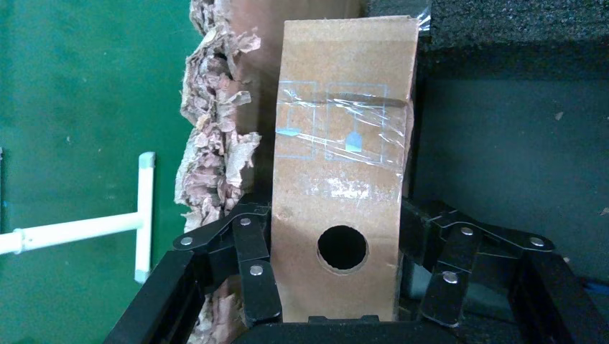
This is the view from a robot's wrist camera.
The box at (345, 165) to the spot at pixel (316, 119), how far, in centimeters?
Approx. 2.3 cm
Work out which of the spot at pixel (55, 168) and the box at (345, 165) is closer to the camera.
The box at (345, 165)
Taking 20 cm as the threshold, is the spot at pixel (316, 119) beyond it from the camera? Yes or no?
No
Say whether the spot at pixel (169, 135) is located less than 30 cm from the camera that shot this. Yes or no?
No
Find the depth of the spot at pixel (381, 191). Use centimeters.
Approx. 12.8 cm
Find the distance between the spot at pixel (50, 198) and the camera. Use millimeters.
Approx. 479 mm
